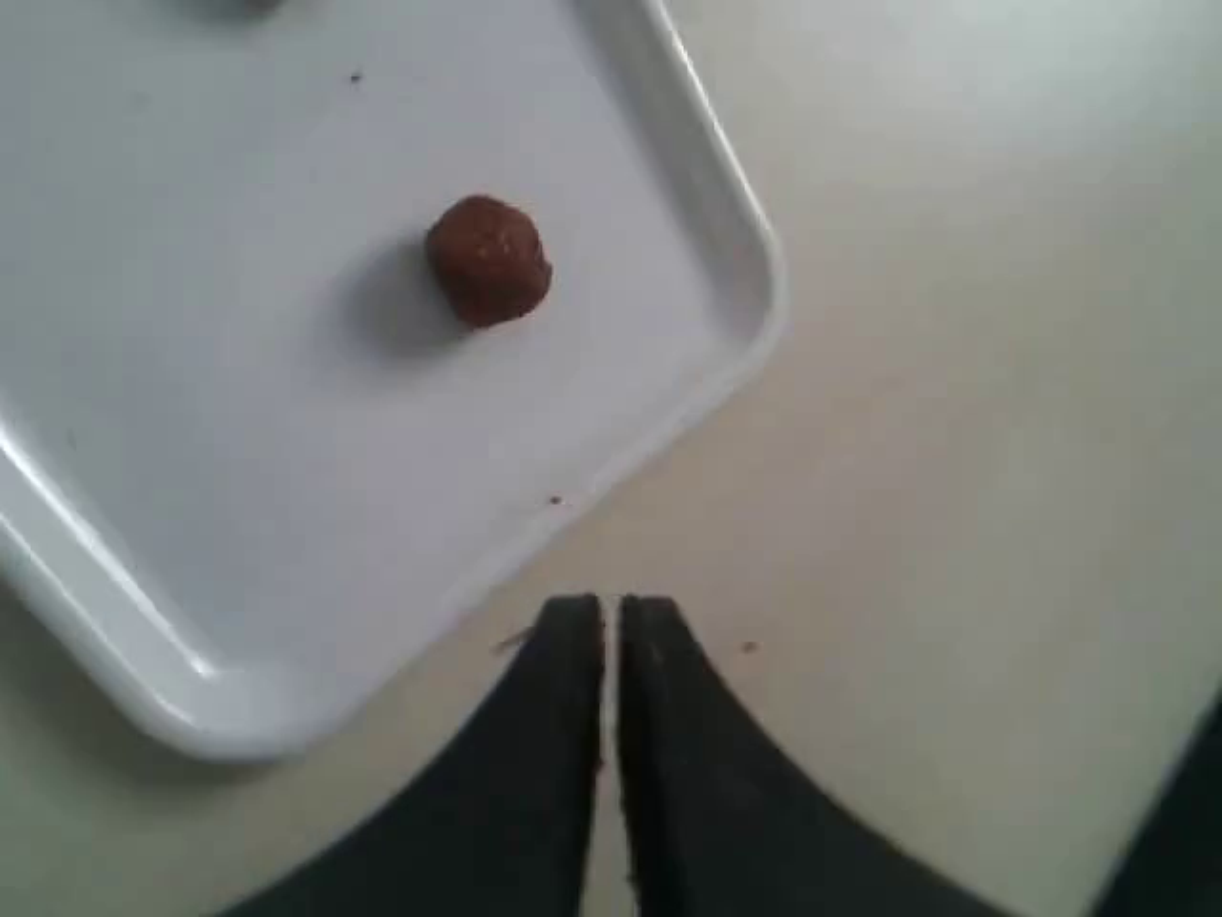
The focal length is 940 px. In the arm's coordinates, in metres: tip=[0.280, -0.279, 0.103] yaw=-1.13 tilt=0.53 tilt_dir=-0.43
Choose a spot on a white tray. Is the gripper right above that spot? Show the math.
White tray: pixel (273, 472)
Going straight down, the gripper lands at: (416, 536)
Error right in the image: about -0.032 m
Error up in the image: about 0.016 m
Image right, in the arm's axes = (cos(yaw), sin(yaw)) = (cos(-1.13), sin(-1.13)) = (0.427, -0.904)
Image up, in the arm's axes = (-sin(yaw), cos(yaw)) = (0.904, 0.427)
Move = error right * image right + error up * image up = -0.032 * (0.427, -0.904) + 0.016 * (0.904, 0.427) = (0.001, 0.036) m
Target = tip + move = (0.280, -0.279) + (0.001, 0.036) = (0.281, -0.243) m
Distance to move = sqrt(0.001^2 + 0.036^2) = 0.036 m
Lined up (within 0.02 m)? 0.036 >= 0.02, so no
